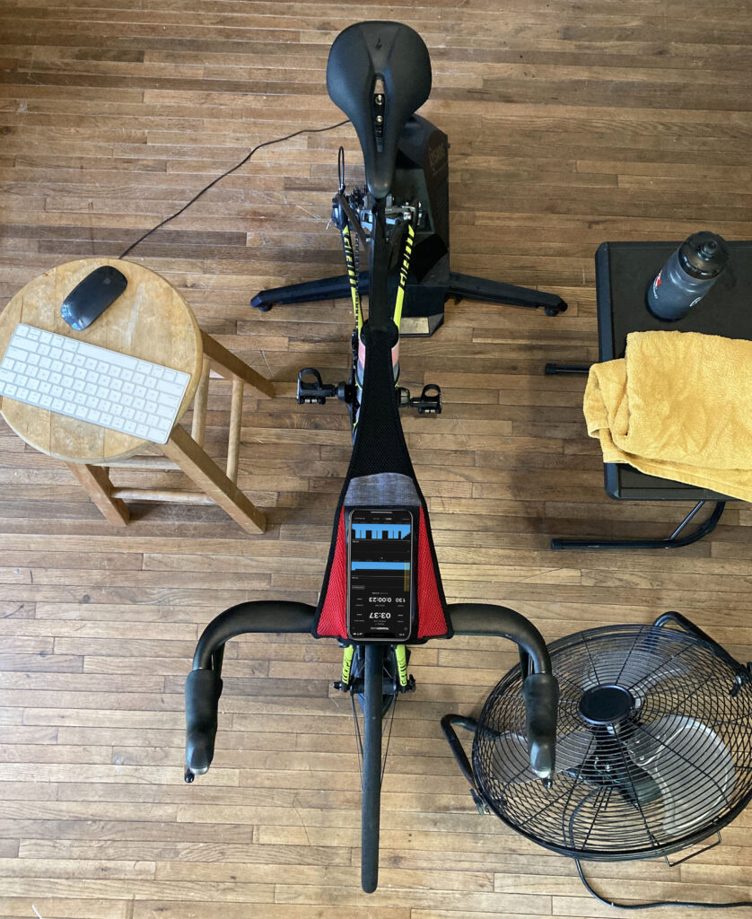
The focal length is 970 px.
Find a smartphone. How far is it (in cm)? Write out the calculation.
Pixel: (380, 573)
Edges: (379, 640), (380, 507)
Size in pixels = √((380 - 379)² + (640 - 507)²) = 133 px
Actual size ≈ 16.3 cm
Depth = focal length × actual size / size in pixels = 970 × 16.3 / 133 = 118.9 cm
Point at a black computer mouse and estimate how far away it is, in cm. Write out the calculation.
Pixel: (92, 296)
Edges: (66, 321), (120, 271)
Size in pixels = √((120 - 66)² + (321 - 271)²) = 74 px
Actual size ≈ 10.8 cm
Depth = focal length × actual size / size in pixels = 970 × 10.8 / 74 = 141.6 cm
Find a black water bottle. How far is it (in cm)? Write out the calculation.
Pixel: (687, 275)
Edges: (655, 315), (720, 236)
Size in pixels = √((720 - 655)² + (315 - 236)²) = 102 px
Actual size ≈ 13.8 cm
Depth = focal length × actual size / size in pixels = 970 × 13.8 / 102 = 131.2 cm
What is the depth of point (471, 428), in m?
1.902
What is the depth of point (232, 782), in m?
1.758
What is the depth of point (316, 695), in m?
1.797
